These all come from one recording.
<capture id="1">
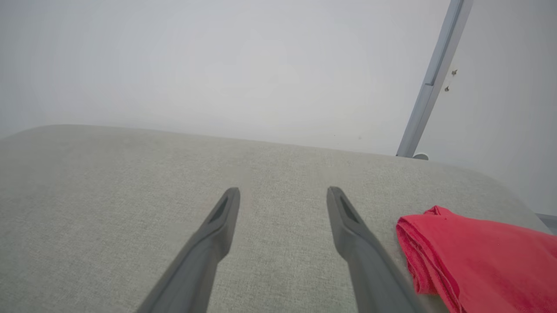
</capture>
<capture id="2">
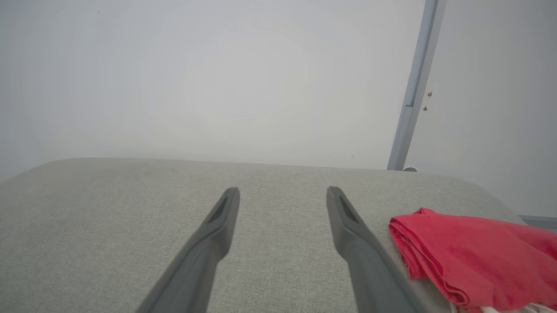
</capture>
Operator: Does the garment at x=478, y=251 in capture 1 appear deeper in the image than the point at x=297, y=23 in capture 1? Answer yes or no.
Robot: No.
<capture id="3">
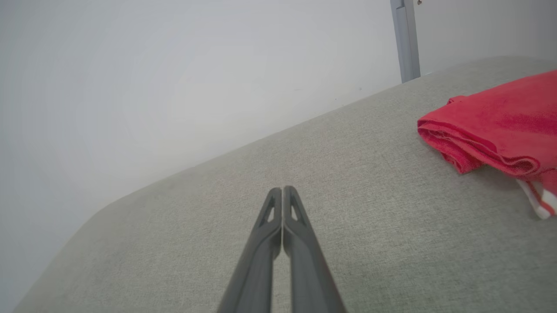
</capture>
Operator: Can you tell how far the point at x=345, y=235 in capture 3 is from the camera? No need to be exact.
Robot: 201 mm.
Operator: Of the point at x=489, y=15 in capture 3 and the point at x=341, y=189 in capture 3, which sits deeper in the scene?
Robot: The point at x=489, y=15 in capture 3.
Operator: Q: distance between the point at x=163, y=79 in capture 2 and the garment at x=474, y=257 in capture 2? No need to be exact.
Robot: 740 mm.
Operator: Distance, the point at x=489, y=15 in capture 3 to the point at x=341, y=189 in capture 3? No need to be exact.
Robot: 670 mm.
